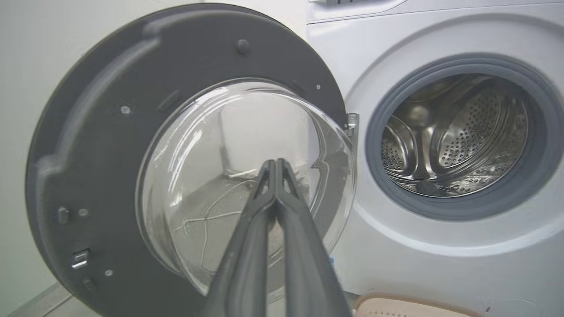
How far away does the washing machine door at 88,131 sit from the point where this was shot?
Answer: Roughly 7.5in from the viewpoint.
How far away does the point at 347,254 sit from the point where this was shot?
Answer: Roughly 23.1in from the viewpoint.
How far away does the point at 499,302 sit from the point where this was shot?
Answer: Roughly 18.6in from the viewpoint.
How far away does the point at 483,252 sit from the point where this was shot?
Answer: Roughly 17.8in from the viewpoint.
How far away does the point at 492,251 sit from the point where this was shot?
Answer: Roughly 17.5in from the viewpoint.
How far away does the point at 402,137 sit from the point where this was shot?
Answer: Roughly 31.4in from the viewpoint.
